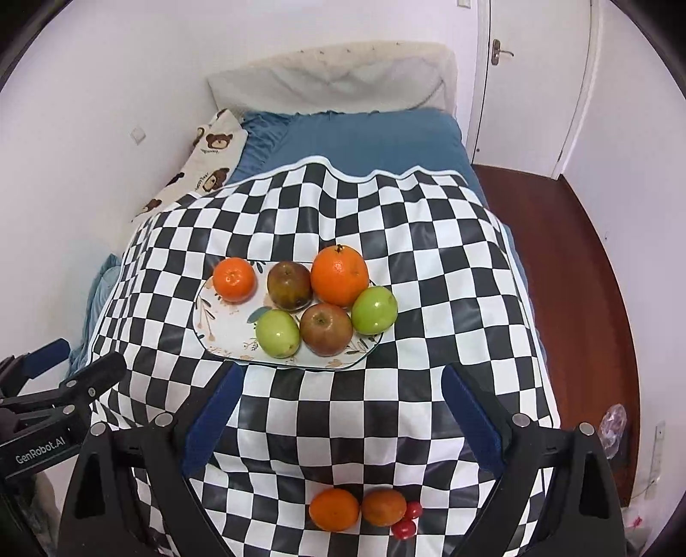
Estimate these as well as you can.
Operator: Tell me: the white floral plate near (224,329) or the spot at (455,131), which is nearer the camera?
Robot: white floral plate near (224,329)
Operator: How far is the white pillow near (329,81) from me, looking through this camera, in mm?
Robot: 1178
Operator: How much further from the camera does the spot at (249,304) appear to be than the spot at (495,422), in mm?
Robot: 301
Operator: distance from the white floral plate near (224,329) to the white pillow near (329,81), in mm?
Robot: 1523
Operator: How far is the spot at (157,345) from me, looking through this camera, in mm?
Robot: 312
